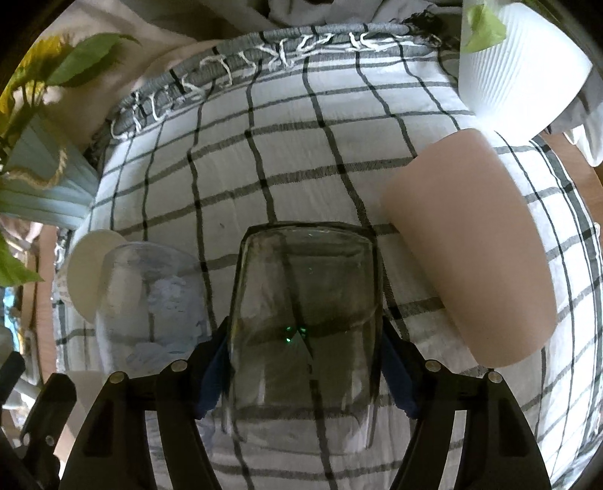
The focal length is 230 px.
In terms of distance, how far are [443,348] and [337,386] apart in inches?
3.18

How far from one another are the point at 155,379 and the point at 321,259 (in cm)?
8.0

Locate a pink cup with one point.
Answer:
[467,271]

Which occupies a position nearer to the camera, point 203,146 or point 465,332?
point 465,332

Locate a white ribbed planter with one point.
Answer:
(519,64)

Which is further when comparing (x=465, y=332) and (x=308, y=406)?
(x=465, y=332)

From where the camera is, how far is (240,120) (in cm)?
18.7

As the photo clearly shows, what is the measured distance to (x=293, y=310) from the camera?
84 millimetres

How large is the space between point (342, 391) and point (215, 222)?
13.8 cm

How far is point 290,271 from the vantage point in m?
0.09

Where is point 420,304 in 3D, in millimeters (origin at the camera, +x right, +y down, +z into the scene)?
(68, 27, 123)

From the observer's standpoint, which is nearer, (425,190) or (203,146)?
(425,190)

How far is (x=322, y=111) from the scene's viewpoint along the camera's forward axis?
0.573 ft

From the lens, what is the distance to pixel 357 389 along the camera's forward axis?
0.07 metres

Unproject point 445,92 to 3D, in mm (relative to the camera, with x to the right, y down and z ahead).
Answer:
(152, -180, 168)

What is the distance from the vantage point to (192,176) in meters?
0.18

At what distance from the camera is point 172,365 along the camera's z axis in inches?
2.70

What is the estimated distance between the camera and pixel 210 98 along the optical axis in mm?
210

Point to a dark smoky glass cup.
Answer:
(305, 319)

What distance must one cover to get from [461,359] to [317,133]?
0.19 m
